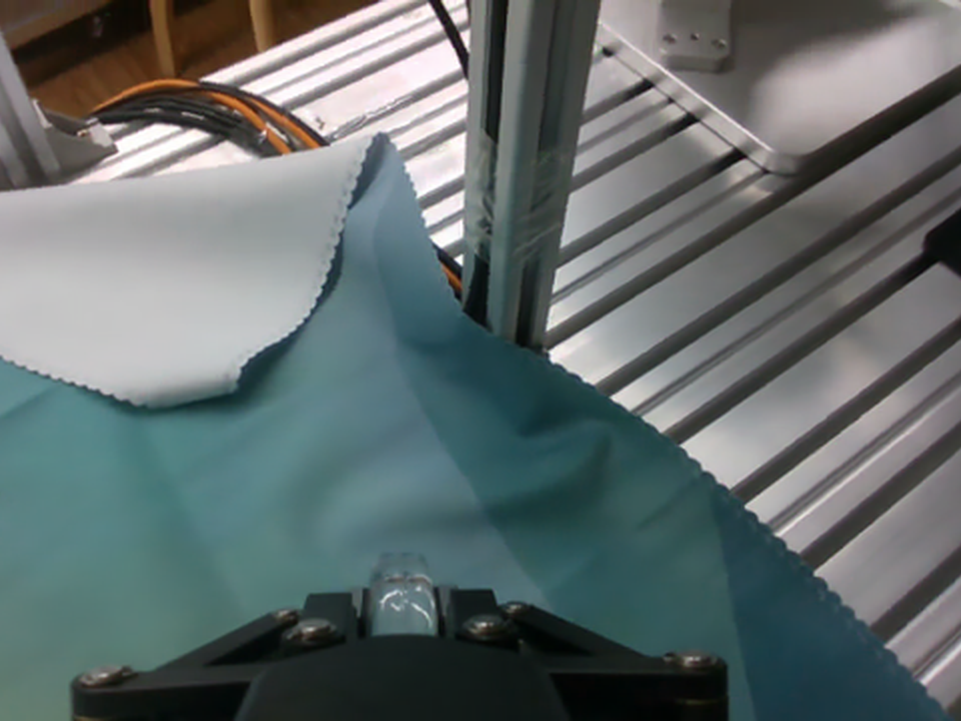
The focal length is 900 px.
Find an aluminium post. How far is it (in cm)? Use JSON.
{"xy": [527, 163], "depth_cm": 32.1}
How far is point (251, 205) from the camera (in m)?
0.50
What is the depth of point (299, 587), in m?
0.40
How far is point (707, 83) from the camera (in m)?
0.58
